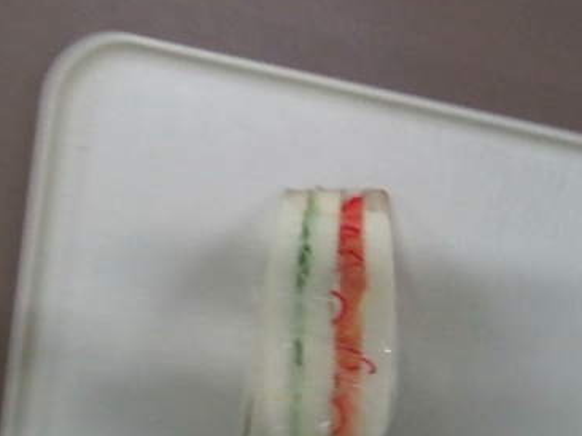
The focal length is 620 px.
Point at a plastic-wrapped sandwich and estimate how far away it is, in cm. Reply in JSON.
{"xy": [325, 373], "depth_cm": 25.8}
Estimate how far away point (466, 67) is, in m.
0.265
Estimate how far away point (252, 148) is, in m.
0.274
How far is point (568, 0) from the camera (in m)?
0.257
